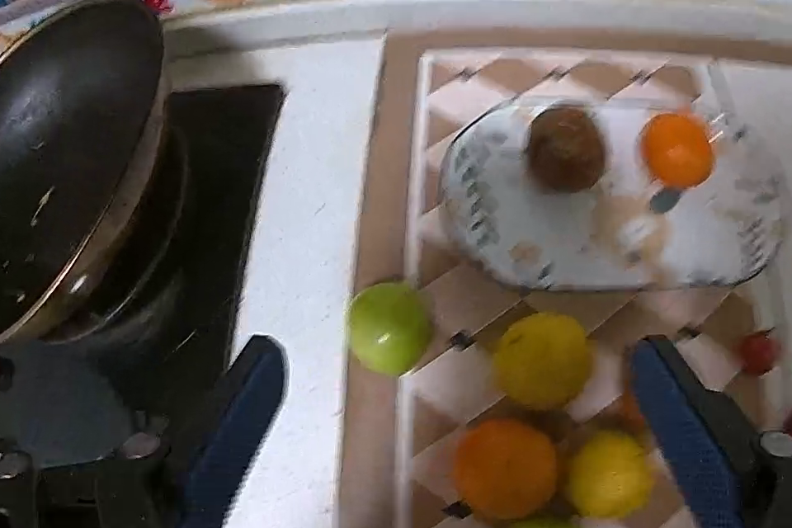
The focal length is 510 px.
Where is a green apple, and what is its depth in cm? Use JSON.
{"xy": [389, 327], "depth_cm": 30.2}
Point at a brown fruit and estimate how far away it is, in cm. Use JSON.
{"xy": [565, 158], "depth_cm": 34.4}
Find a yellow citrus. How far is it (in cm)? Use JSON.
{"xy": [542, 359], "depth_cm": 28.0}
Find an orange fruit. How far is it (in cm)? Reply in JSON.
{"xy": [678, 150], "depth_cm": 34.6}
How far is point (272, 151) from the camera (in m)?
0.42
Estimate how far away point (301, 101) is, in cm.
45.0
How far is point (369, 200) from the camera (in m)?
0.40
